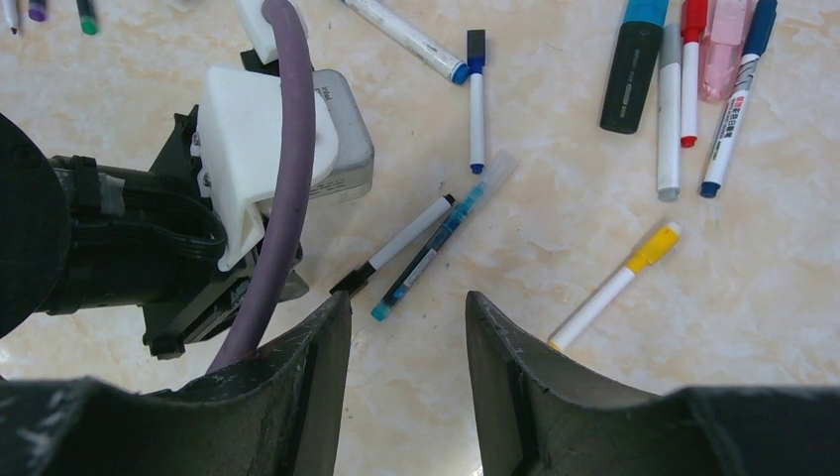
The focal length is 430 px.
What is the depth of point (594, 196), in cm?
28.6
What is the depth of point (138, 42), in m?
0.35
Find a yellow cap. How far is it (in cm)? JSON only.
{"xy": [663, 240], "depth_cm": 26.3}
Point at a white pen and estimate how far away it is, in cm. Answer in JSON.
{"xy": [669, 57], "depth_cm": 28.5}
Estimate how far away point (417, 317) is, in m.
0.29
